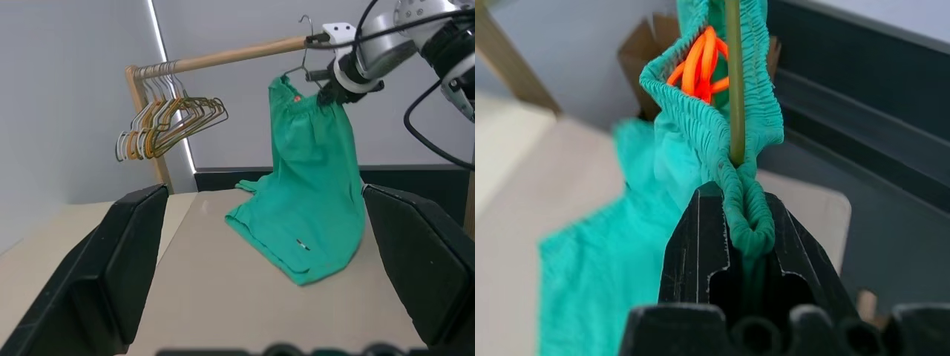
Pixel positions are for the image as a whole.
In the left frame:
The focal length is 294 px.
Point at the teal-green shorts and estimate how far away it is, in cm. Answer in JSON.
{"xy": [316, 185], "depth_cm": 54.9}
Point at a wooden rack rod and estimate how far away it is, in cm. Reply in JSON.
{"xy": [222, 57], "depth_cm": 66.7}
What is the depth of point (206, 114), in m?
0.825
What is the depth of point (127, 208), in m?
0.075
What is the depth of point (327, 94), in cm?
45.0
